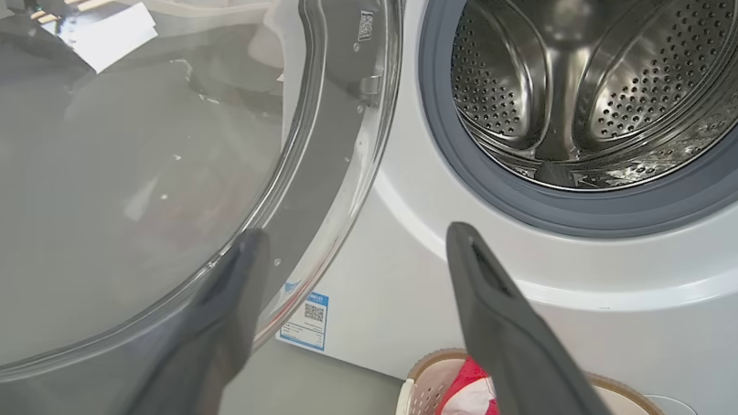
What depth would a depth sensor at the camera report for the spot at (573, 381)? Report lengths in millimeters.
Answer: 66 mm.
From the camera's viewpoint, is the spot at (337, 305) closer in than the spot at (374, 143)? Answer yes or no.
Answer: no
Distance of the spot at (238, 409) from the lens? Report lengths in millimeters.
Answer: Maybe 562 mm.
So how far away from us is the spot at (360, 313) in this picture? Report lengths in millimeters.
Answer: Somewhere near 551 mm.
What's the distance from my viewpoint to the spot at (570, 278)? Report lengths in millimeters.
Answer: 464 mm from the camera.
